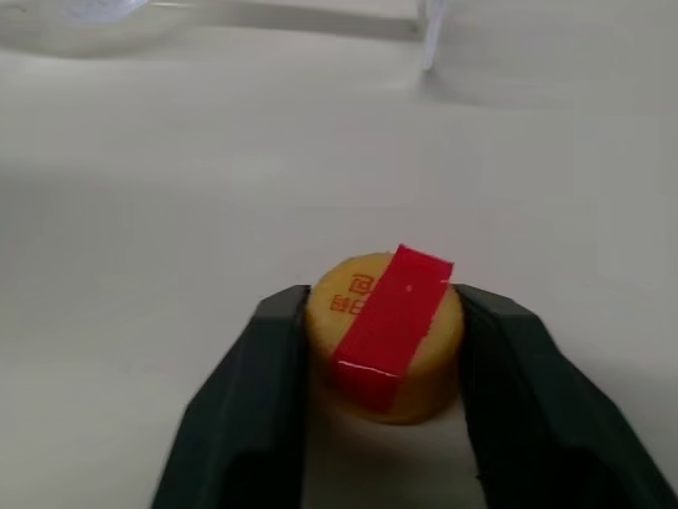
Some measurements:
Pick the nearer of the spot at pixel 274,347 and the spot at pixel 348,11.
[A] the spot at pixel 274,347
[B] the spot at pixel 348,11
[A] the spot at pixel 274,347
Work out how far the spot at pixel 536,367 is from the camera's viewpoint.
[A] 11.3 cm
[B] 6.9 cm
[C] 4.2 cm
[B] 6.9 cm
The spot at pixel 345,302 closer than 4.1 cm to the lens?
[A] No
[B] Yes
[A] No
What is the distance between the camera and the spot at pixel 326,313?
[A] 8.5 cm
[B] 5.2 cm
[C] 22.1 cm
[D] 13.7 cm
[A] 8.5 cm
the spot at pixel 429,78 further than 36 cm from cam
[A] Yes
[B] No
[B] No
what depth is the spot at pixel 389,452 at
[A] 71.9 cm
[B] 35.9 cm
[C] 9.0 cm
[D] 17.9 cm
[C] 9.0 cm
Roughly how far is the spot at pixel 536,367 from the spot at pixel 389,452 in the actual scene?
[A] 3.5 cm
[B] 5.3 cm
[C] 8.1 cm
[A] 3.5 cm
